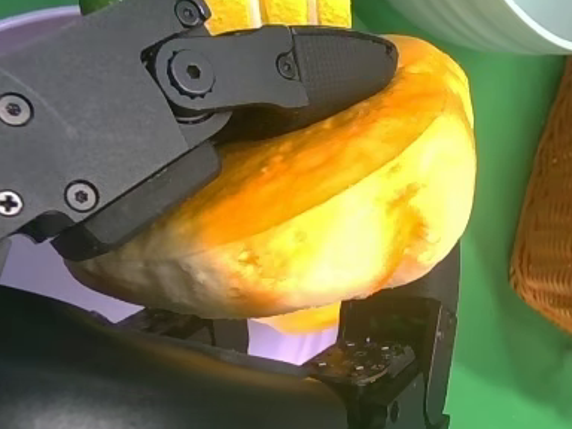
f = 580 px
Work out how far the surface at 198,94 is from the camera's viewpoint.
1: 0.050 m
2: 0.107 m
-> 2
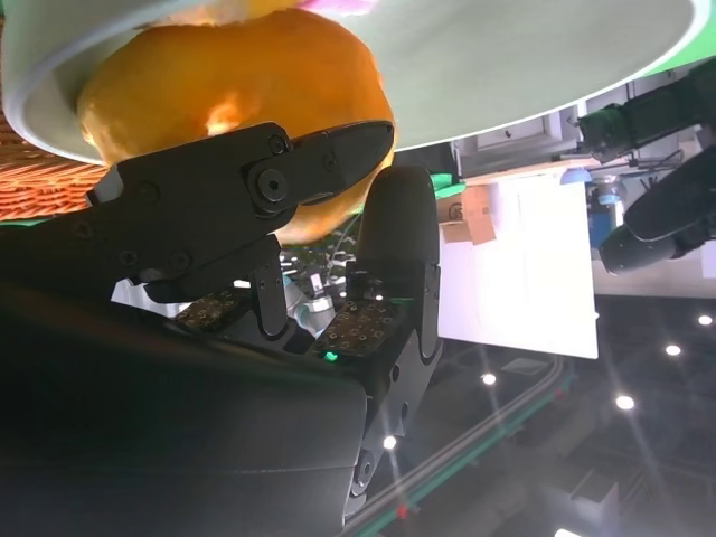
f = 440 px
Work out how far the surface at 698,272 is from the camera's viewpoint.
1: 2.365 m
2: 4.515 m
3: 8.617 m
-> 2
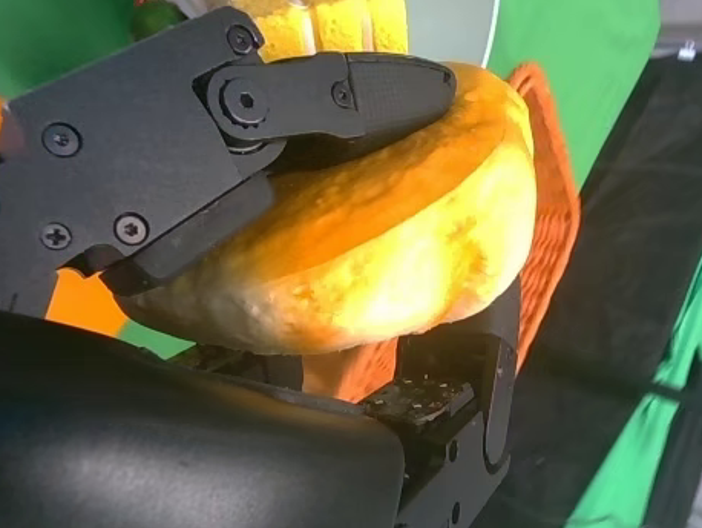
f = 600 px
Work out how far the surface at 526,329 is from the camera's viewpoint.
1: 0.300 m
2: 0.482 m
-> 2
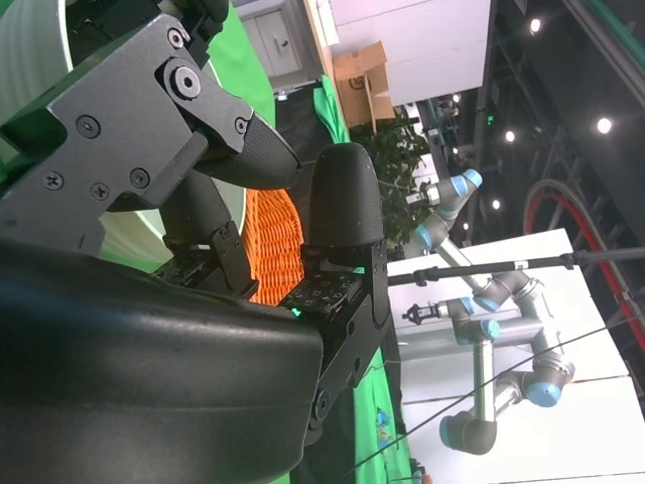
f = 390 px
Work out how far the surface at 543,57 is from the camera's viewpoint.
1: 4.815 m
2: 3.366 m
-> 1
